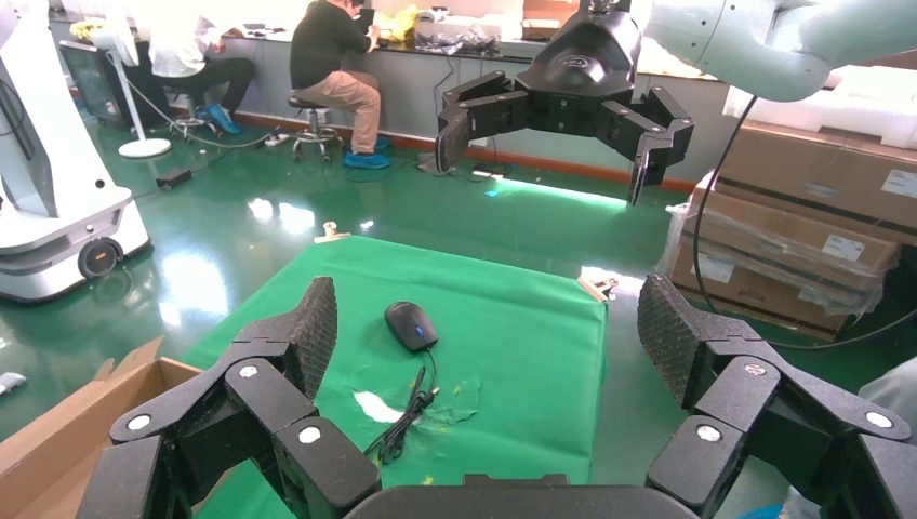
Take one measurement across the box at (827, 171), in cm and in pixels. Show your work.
Real size ≈ 29.1 cm
Endpoints: (815, 218), (838, 133)
Apparent size = sqrt((838 - 815)^2 + (218 - 133)^2) = 88 px
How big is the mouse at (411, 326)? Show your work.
Real size ≈ 9.1 cm
Endpoints: (394, 303), (429, 349)
Apparent size = sqrt((429 - 394)^2 + (349 - 303)^2) = 58 px
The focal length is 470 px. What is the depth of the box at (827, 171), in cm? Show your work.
Depth = focal length * real size / apparent size = 470 * 29.1 / 88 = 155.4 cm
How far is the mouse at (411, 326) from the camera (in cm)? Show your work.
Depth = focal length * real size / apparent size = 470 * 9.1 / 58 = 73.7 cm
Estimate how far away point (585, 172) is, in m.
3.30
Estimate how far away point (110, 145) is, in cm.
354.0
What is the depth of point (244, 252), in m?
2.41
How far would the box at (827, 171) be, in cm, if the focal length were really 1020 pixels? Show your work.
Depth = focal length * real size / apparent size = 1020 * 29.1 / 88 = 337.3 cm
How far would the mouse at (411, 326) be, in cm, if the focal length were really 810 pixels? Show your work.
Depth = focal length * real size / apparent size = 810 * 9.1 / 58 = 127.1 cm
